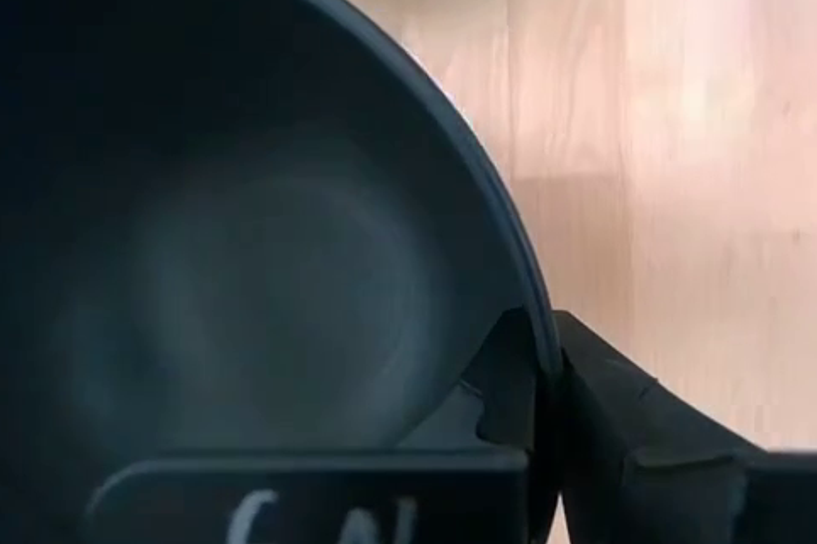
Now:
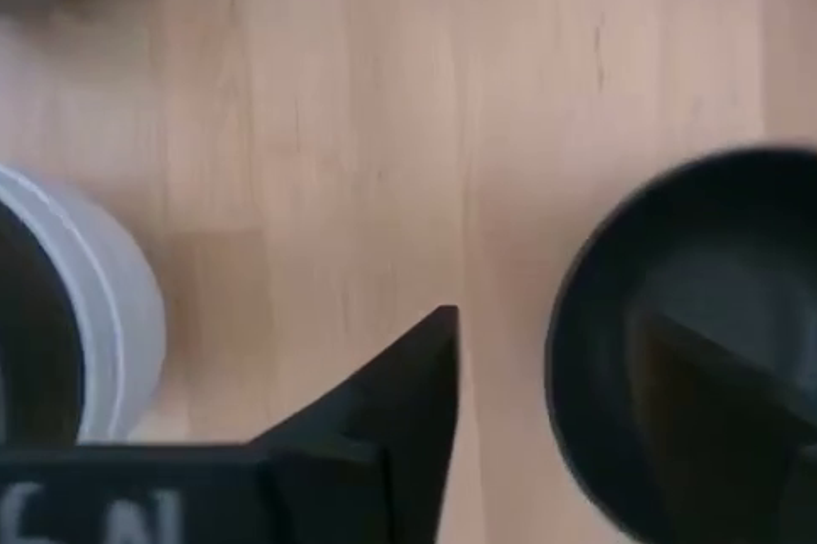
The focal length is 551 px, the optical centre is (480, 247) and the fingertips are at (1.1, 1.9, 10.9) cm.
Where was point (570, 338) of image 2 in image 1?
out of view
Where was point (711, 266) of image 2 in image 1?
out of view
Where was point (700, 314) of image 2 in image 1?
out of view
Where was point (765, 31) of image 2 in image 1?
out of view
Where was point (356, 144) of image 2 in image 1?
[757, 69]
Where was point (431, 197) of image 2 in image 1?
out of view
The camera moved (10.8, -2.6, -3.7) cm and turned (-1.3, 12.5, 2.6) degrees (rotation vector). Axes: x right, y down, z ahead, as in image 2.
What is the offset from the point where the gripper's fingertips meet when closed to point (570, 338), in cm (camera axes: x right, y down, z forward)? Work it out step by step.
Match in image 1: out of view, so can't triangulate
Depth by eye ≈ 22.3 cm
Right of the camera = (x − centre x) × depth ÷ focal length = (570 − 480) × 22.3 ÷ 551 = 3.6 cm
Down from the camera = (y − centre y) × depth ÷ focal length = (338 − 247) × 22.3 ÷ 551 = 3.7 cm
From the fingertips = (right, down, depth) − fingertips = (3.6, 3.7, 22.3) − (1.1, 1.9, 10.9) = (2.5, 1.8, 11.4) cm
Between the fingers? no
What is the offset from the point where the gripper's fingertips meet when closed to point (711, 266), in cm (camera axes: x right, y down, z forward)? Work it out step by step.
Match in image 1: out of view, so can't triangulate
Depth by eye ≈ 24.4 cm
Right of the camera = (x − centre x) × depth ÷ focal length = (711 − 480) × 24.4 ÷ 551 = 10.2 cm
Down from the camera = (y − centre y) × depth ÷ focal length = (266 − 247) × 24.4 ÷ 551 = 0.8 cm
From the fingertips = (right, down, depth) − fingertips = (10.2, 0.8, 24.4) − (1.1, 1.9, 10.9) = (9.1, -1.1, 13.5) cm
Between the fingers? no
